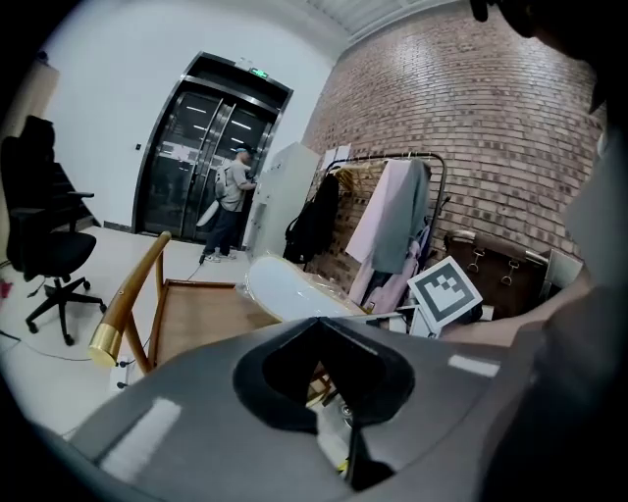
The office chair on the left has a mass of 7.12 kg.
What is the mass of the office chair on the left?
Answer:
7.12 kg
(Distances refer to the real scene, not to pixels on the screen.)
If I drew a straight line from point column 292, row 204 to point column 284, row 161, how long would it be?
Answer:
Roughly 0.61 metres.
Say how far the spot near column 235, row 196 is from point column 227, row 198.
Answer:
It's about 0.11 metres.
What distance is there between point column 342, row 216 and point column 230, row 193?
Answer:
That's roughly 1.46 metres.
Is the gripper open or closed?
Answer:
The gripper's jaws look partly open, with a gap between them.
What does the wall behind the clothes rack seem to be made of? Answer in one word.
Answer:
Brick
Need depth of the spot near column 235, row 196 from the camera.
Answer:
I'd estimate 1.74 metres.
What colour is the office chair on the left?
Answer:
Black
